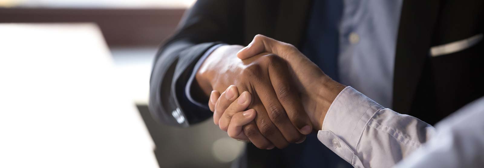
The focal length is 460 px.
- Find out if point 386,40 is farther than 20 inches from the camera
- Yes
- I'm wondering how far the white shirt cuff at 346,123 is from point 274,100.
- 3.7 inches
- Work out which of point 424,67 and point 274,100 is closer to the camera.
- Point 274,100
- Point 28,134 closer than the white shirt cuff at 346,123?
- No
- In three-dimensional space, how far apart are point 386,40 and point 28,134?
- 24.6 inches
